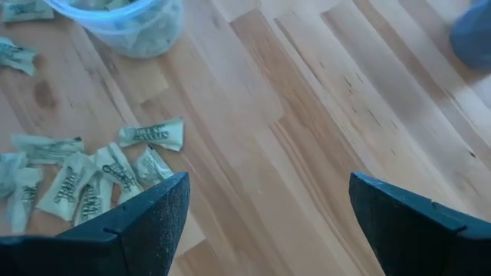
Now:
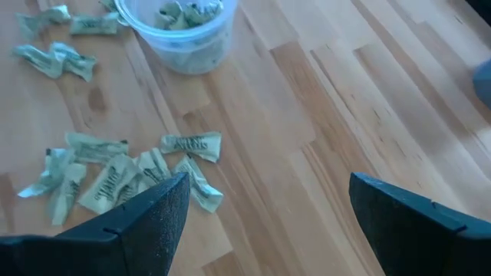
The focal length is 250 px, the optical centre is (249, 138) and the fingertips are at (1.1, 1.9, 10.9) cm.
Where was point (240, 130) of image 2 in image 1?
[203, 113]
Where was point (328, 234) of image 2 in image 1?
[302, 212]
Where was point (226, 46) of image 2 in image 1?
[179, 21]
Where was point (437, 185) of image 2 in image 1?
[414, 153]
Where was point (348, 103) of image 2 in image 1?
[317, 72]
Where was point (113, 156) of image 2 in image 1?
[69, 155]
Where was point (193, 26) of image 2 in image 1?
[133, 1]
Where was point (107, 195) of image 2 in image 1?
[67, 197]
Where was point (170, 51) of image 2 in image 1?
[114, 34]
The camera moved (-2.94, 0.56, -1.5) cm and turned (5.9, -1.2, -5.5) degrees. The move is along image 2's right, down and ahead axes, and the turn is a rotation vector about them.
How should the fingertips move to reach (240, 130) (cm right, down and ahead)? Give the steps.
In image 1: (203, 113)
Lens distortion: small
Without the rotation = (203, 113) rotated by (-5.9, 1.2, 5.5) degrees = (210, 135)
Parallax in x = 210 − 240 = -30 px
Pixels from centre = 210 − 249 = -39 px
Depth = (focal length × move right − pixels from centre × move ahead) / parallax = (250 × (-2.94) − (-39) × (-1.5)) / (-30) = (-735 − 58.5) / (-30) = -793.5 / (-30) = 26.4 cm
Right of the camera = (x − centre x) × depth / focal length = (240 − 249) × 26.4 / 250 = -1.0 cm
Down from the camera = (y − centre y) × depth / focal length = (130 − 138) × 26.4 / 250 = -0.8 cm
From the fingertips = (right, down, depth) − fingertips = (-1.0, -0.8, 26.4) − (1.1, 1.9, 10.9) = (-2.1, -2.7, 15.5) cm
Between the fingers? no
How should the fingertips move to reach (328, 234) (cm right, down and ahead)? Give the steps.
In image 1: (302, 212)
Lens distortion: small
Without the rotation = (302, 212) rotated by (-5.9, 1.2, 5.5) degrees = (301, 247)
Parallax in x = 301 − 328 = -27 px
Pixels from centre = 301 − 249 = 52 px
Depth = (focal length × move right − pixels from centre × move ahead) / parallax = (250 × (-2.94) − 52 × (-1.5)) / (-27) = (-735 − (-78)) / (-27) = -657 / (-27) = 24.3 cm
Right of the camera = (x − centre x) × depth / focal length = (328 − 249) × 24.3 / 250 = 7.7 cm
Down from the camera = (y − centre y) × depth / focal length = (234 − 138) × 24.3 / 250 = 9.3 cm
From the fingertips = (right, down, depth) − fingertips = (7.7, 9.3, 24.3) − (1.1, 1.9, 10.9) = (6.6, 7.4, 13.4) cm
Between the fingers? no
